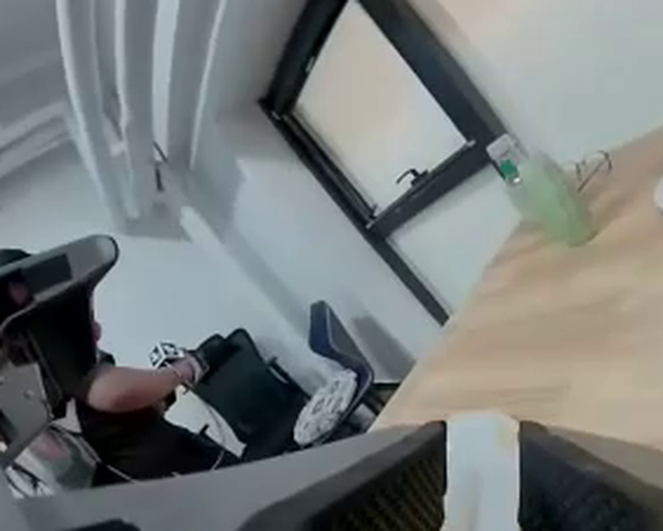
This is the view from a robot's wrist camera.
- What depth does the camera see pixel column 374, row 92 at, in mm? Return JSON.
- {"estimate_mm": 1287}
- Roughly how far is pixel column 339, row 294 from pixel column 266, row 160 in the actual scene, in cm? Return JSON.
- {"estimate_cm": 72.6}
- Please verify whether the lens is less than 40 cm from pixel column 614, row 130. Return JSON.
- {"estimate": false}
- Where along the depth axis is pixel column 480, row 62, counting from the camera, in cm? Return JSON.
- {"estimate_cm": 92.3}
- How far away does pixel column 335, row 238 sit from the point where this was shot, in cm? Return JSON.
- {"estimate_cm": 172.9}
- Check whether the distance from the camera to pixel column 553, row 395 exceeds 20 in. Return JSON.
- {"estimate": false}
